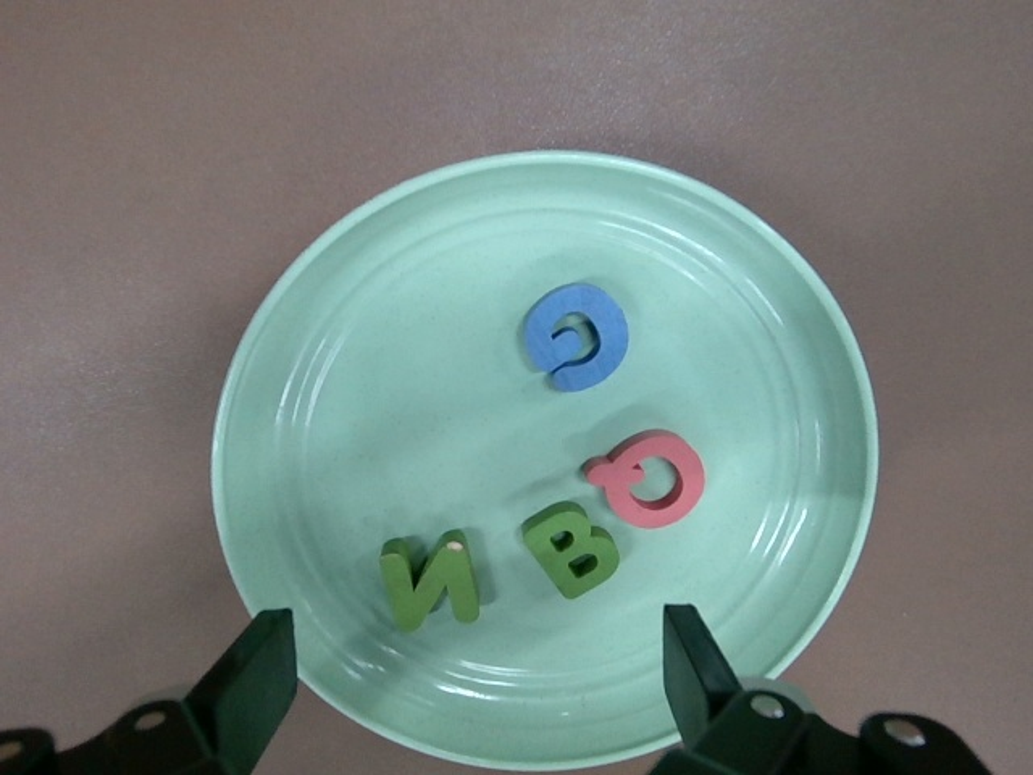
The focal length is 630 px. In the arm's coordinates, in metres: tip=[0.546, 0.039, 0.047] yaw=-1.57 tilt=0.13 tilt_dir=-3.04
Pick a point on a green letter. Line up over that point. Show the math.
Green letter: pixel (572, 549)
Where the gripper would land: (484, 530)
Gap right in the picture ≈ 0.029 m
Gap up in the picture ≈ -0.004 m
Picture right, in the arm's axes = (cos(yaw), sin(yaw)) = (cos(-1.57), sin(-1.57)) = (0.001, -1.000)
Picture up, in the arm's axes = (-sin(yaw), cos(yaw)) = (1.000, 0.001)
Move = gap right × picture right + gap up × picture up = 0.029 × (0.001, -1.000) + (-0.004) × (1.000, 0.001) = (-0.004, -0.029) m
Target = tip + move = (0.546, 0.039) + (-0.004, -0.029) = (0.542, 0.010) m
Length of the move = √((-0.004)² + (-0.029)²) = 0.029 m
Lined up before moving (within 0.02 m)? 0.029 ≥ 0.02, so no
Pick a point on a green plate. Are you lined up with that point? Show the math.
Green plate: pixel (389, 410)
Where the gripper would land: (484, 530)
Gap right in the picture ≈ -0.030 m
Gap up in the picture ≈ 0.043 m
Picture right, in the arm's axes = (cos(yaw), sin(yaw)) = (cos(-1.57), sin(-1.57)) = (0.001, -1.000)
Picture up, in the arm's axes = (-sin(yaw), cos(yaw)) = (1.000, 0.001)
Move = gap right × picture right + gap up × picture up = -0.030 × (0.001, -1.000) + 0.043 × (1.000, 0.001) = (0.043, 0.030) m
Target = tip + move = (0.546, 0.039) + (0.043, 0.030) = (0.589, 0.069) m
Length of the move = √(0.043² + 0.030²) = 0.052 m
Lined up (within 0.02 m)? 0.052 ≥ 0.02, so no
